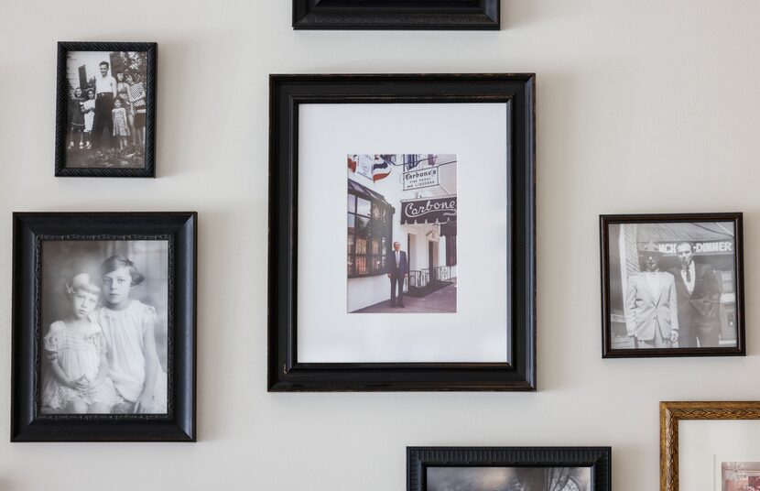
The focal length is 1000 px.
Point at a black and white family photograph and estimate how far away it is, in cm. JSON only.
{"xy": [104, 326], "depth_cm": 95.4}
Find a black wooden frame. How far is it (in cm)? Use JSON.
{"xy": [287, 231], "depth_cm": 95.8}
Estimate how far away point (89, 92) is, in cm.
95.6
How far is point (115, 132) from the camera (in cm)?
95.5
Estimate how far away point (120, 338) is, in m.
0.954
